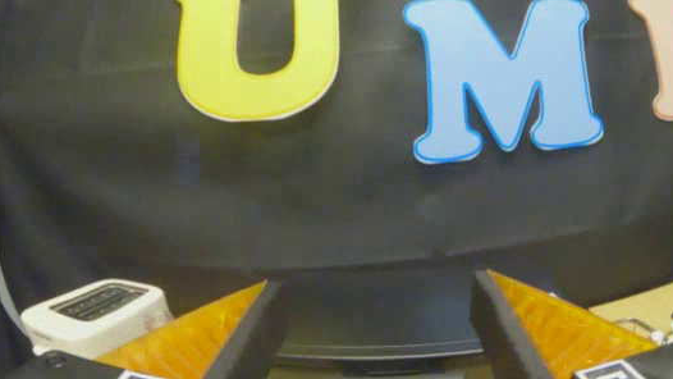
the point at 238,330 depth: 0.121 meters
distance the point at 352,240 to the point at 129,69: 0.544 meters
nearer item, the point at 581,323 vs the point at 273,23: the point at 581,323
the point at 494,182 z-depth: 0.658 meters
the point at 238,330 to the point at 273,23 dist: 0.674 meters
